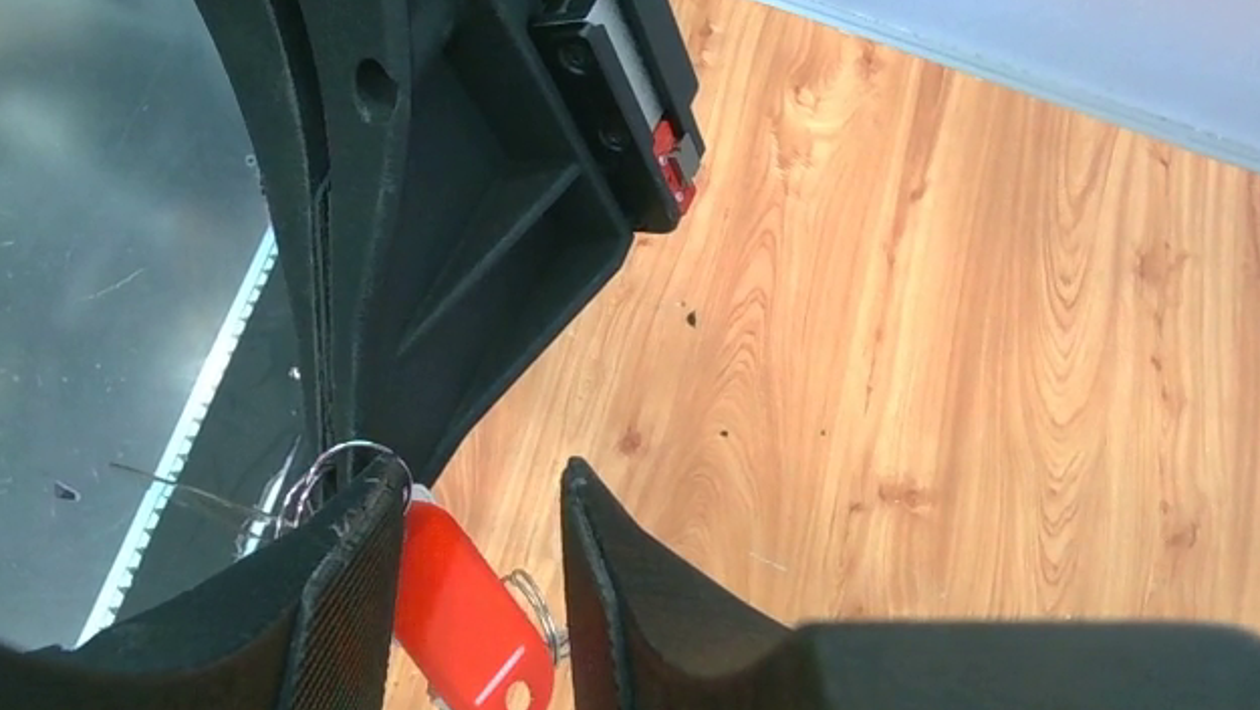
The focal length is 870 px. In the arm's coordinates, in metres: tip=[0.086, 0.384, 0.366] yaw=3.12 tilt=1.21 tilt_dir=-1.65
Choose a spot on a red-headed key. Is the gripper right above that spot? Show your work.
Red-headed key: pixel (468, 636)
Spot straight below the gripper: (417, 602)
Error right in the picture: about 0.000 m
Error up in the picture: about -0.026 m
Picture right, in the arm's axes = (cos(yaw), sin(yaw)) = (cos(3.12), sin(3.12)) = (-1.000, 0.022)
Picture up, in the arm's axes = (-sin(yaw), cos(yaw)) = (-0.022, -1.000)
Move = error right * picture right + error up * picture up = 0.000 * (-1.000, 0.022) + (-0.026) * (-0.022, -1.000) = (0.001, 0.026) m
Target = tip + move = (0.086, 0.384) + (0.001, 0.026) = (0.087, 0.410) m
Distance to move = sqrt(0.001^2 + 0.026^2) = 0.026 m
Lined up (within 0.02 m)? 0.026 >= 0.02, so no
